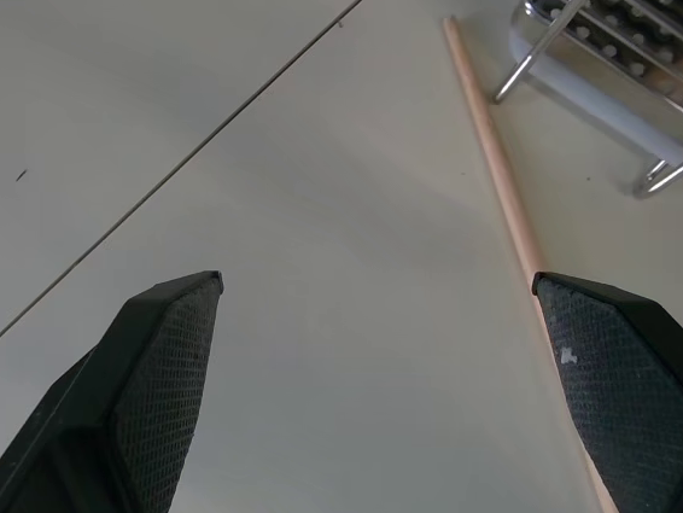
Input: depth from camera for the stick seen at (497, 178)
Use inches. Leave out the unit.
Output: 6.4
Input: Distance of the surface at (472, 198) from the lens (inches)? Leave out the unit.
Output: 6.4
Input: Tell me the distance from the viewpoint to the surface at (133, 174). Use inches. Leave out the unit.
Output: 6.5
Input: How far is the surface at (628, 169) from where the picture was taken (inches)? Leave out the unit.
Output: 6.5
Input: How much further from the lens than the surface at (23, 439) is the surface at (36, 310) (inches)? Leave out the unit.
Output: 4.0
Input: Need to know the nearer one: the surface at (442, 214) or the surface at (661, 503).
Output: surface at (661, 503)
